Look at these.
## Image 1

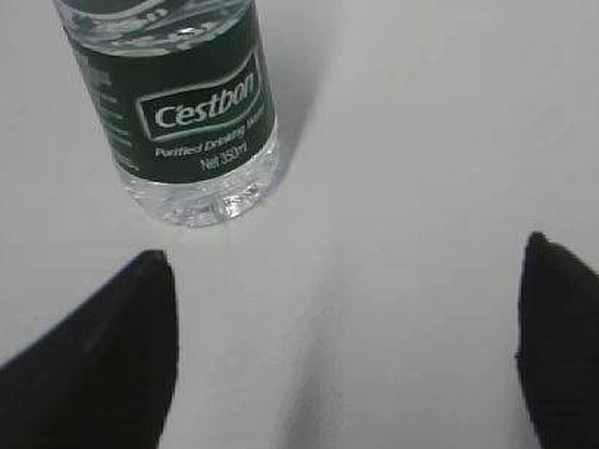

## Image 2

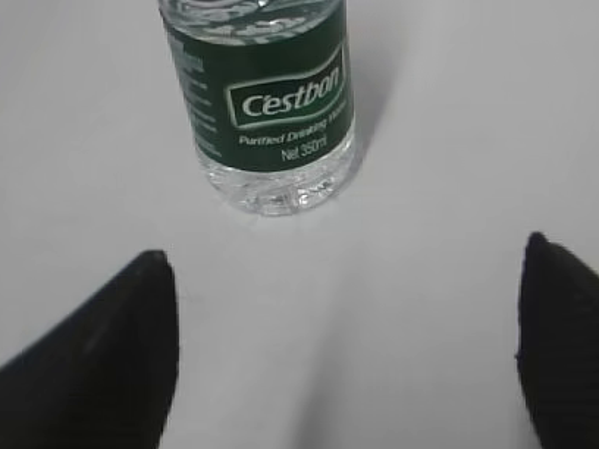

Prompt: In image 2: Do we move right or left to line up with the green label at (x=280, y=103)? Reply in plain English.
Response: Easy: left.

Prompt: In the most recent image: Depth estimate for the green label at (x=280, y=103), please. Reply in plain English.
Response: Its depth is about 22.9 centimetres.

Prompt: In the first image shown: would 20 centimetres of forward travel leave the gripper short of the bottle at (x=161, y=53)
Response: no

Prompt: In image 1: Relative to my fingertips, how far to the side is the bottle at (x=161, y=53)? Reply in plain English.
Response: My estimate is 5.2 centimetres left.

